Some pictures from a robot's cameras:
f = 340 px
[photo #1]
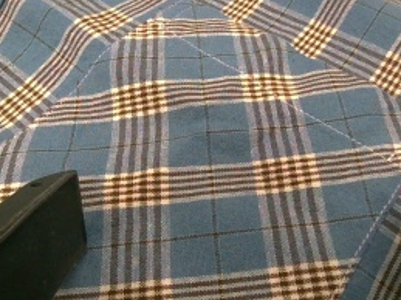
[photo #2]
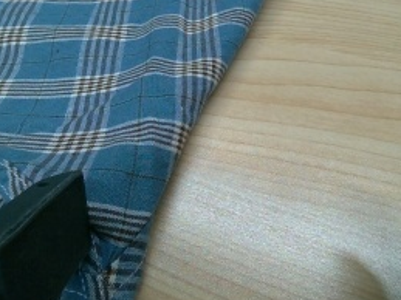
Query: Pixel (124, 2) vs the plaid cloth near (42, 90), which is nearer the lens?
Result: The plaid cloth near (42, 90).
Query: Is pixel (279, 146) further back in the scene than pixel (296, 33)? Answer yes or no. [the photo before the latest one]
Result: No.
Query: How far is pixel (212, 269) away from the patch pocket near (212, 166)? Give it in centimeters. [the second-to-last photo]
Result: 3.0 cm.
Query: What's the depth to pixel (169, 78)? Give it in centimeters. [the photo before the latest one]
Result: 11.7 cm.
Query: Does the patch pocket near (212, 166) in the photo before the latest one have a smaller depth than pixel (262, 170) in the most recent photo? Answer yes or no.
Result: Yes.
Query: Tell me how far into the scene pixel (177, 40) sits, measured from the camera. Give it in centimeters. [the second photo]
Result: 15.7 cm.
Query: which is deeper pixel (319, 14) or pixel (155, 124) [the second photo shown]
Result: Pixel (319, 14).
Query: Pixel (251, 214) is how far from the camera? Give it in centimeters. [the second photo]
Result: 11.4 cm.
